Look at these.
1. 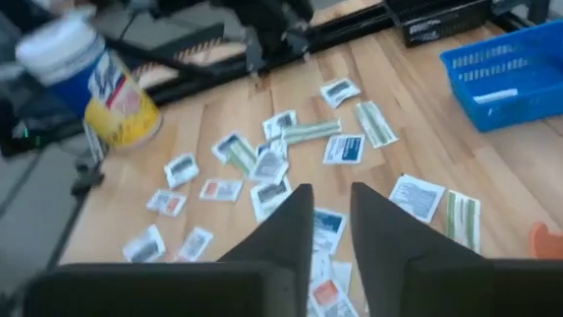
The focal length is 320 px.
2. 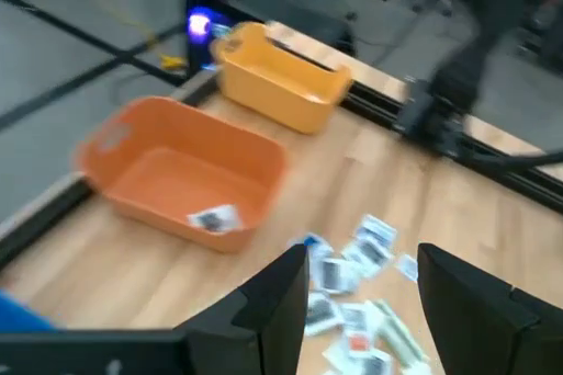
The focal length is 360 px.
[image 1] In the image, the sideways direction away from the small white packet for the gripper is right.
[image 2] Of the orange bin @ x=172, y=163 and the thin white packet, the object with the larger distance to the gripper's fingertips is the orange bin.
